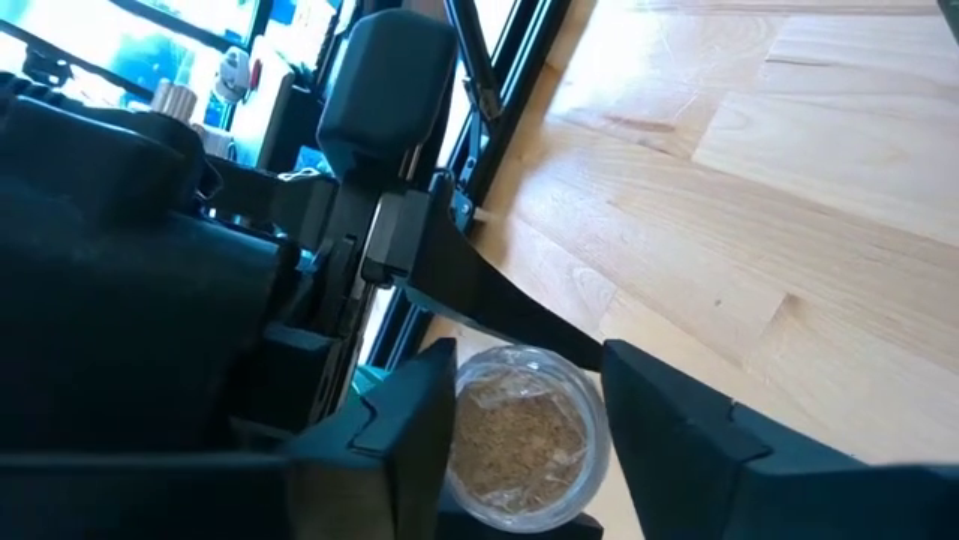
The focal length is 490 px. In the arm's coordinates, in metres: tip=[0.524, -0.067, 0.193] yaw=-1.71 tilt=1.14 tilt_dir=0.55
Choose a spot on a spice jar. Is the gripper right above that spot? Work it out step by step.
Spice jar: pixel (528, 465)
Where the gripper would land: (864, 422)
Gap right in the image ≈ -0.001 m
Gap up in the image ≈ -0.022 m
Image right, in the arm's axes = (cos(yaw), sin(yaw)) = (cos(-1.71), sin(-1.71)) = (-0.139, -0.990)
Image up, in the arm's axes = (-sin(yaw), cos(yaw)) = (0.990, -0.139)
Move = gap right × image right + gap up × image up = -0.001 × (-0.139, -0.990) + (-0.022) × (0.990, -0.139) = (-0.022, 0.004) m
Goal = tip + move = (0.524, -0.067) + (-0.022, 0.004) = (0.502, -0.063) m
Length of the move = √((-0.022)² + 0.004²) = 0.022 m
Lined up (within 0.02 m)? 0.022 ≥ 0.02, so no
